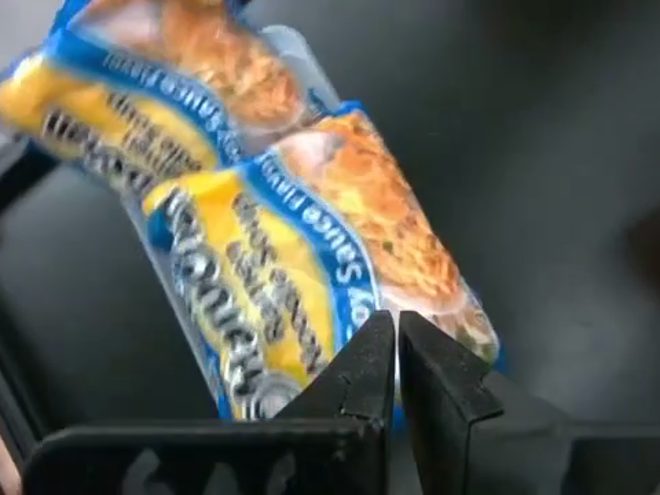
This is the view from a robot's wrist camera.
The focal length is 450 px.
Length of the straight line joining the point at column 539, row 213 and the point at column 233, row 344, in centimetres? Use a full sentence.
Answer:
A straight line from the point at column 539, row 213 to the point at column 233, row 344 would be 19.6 cm long.
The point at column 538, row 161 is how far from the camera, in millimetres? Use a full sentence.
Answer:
From the viewpoint of this photo, the point at column 538, row 161 is 260 mm away.
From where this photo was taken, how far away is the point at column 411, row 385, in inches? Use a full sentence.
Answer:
The z-distance from the camera to the point at column 411, row 385 is 3.4 in.
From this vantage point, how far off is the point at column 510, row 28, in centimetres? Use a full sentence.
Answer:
The point at column 510, row 28 is at a depth of 27.8 cm.
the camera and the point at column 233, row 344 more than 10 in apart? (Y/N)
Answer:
N
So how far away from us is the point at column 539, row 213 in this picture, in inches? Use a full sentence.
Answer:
From the lens, the point at column 539, row 213 is about 10.0 in away.
